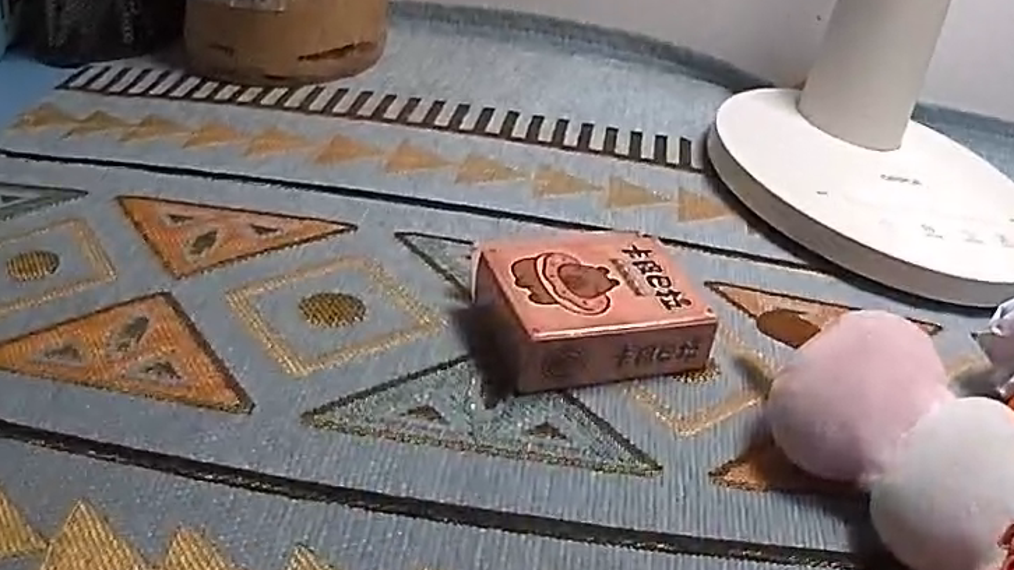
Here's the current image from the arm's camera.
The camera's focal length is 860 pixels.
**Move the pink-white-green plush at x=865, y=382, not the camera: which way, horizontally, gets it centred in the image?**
left

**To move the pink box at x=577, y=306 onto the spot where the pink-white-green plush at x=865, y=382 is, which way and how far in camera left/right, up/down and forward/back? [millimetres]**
right 71 millimetres, down 19 millimetres and back 12 millimetres

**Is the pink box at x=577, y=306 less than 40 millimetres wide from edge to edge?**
no

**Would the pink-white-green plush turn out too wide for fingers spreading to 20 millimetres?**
yes

